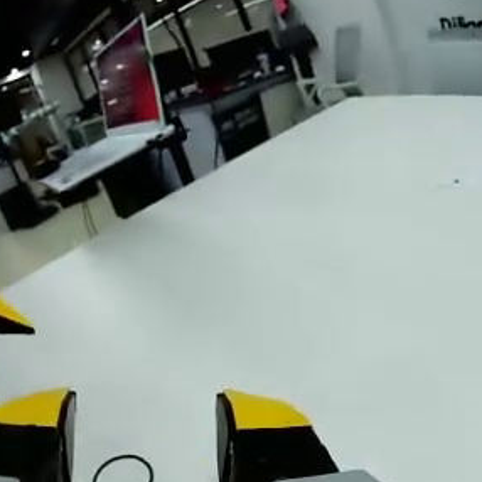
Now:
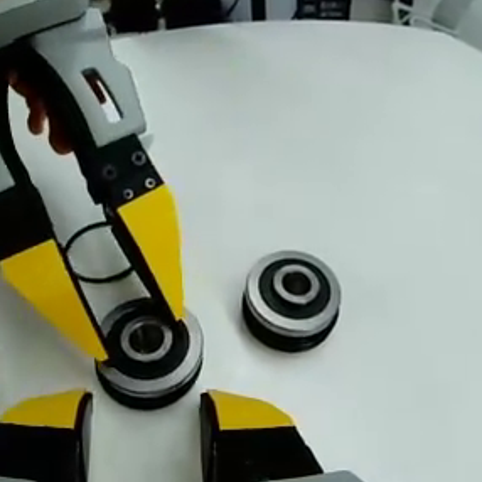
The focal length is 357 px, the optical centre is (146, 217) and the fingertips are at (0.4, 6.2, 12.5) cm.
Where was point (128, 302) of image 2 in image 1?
out of view
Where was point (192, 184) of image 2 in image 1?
[183, 378]
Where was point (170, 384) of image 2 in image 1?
out of view
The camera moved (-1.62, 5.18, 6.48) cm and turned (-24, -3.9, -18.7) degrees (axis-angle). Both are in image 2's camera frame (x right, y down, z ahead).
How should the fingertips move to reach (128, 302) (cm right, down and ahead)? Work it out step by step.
Same point in image 1: out of view, so can't triangulate
Estimated depth ≈ 14.1 cm
Right of the camera = (x - centre x) * depth / focal length = (128 - 146) * 14.1 / 357 = -0.7 cm
Down from the camera = (y - centre y) * depth / focal length = (302 - 217) * 14.1 / 357 = 3.4 cm
Offset = (right, down, depth) - fingertips = (-0.7, 3.4, 14.1) - (0.4, 6.2, 12.5) = (-1.1, -2.8, 1.6) cm
Is that point where the fingertips would close? no
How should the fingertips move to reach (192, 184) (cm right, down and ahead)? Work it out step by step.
Same point in image 1: (183, 378)
Lens distortion: too large to triangulate
Estimated depth ≈ 22.0 cm
Right of the camera = (x - centre x) * depth / focal length = (192 - 146) * 22.0 / 357 = 2.8 cm
Down from the camera = (y - centre y) * depth / focal length = (184 - 217) * 22.0 / 357 = -2.0 cm
Offset = (right, down, depth) - fingertips = (2.8, -2.0, 22.0) - (0.4, 6.2, 12.5) = (2.4, -8.2, 9.5) cm
Is that point where the fingertips would close? no
